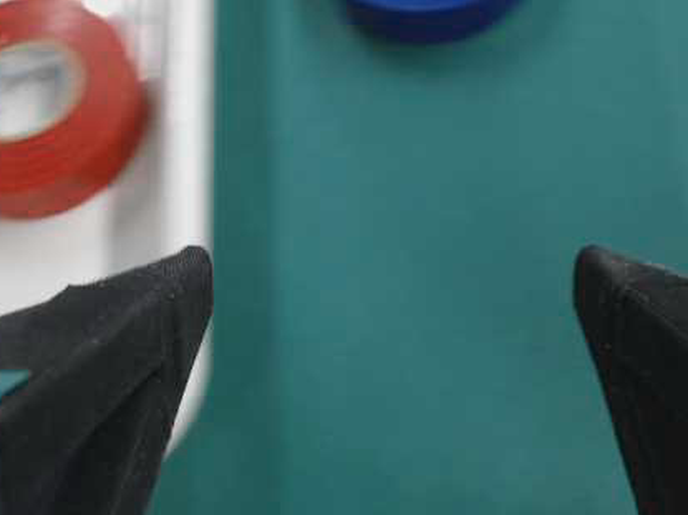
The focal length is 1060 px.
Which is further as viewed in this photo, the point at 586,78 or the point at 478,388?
the point at 586,78

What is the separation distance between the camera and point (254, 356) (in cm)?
30.8

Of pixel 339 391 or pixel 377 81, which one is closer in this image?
pixel 339 391

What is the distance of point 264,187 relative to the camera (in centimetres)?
33.1

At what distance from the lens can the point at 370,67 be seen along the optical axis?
34.5cm

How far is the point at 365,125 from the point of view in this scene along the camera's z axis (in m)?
0.336

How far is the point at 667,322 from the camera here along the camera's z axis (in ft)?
0.372

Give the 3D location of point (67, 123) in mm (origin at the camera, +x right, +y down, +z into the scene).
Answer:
(-85, -41, 326)

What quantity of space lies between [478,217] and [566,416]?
0.066 m

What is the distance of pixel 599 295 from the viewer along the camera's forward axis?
0.468 ft

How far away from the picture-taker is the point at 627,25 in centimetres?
33.7

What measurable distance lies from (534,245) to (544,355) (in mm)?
34

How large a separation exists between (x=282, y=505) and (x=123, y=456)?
0.164 meters

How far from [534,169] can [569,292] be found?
41 mm

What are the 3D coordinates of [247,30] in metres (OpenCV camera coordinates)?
(-0.033, -0.077, 0.358)

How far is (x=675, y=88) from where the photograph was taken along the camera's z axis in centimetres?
32.5

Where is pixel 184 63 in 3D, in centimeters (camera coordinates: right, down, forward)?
(-4.6, -5.6, 30.5)

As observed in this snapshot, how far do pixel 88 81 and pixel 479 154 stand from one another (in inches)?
4.90

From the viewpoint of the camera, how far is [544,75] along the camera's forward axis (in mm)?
334

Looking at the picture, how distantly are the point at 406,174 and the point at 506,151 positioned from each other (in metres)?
0.032
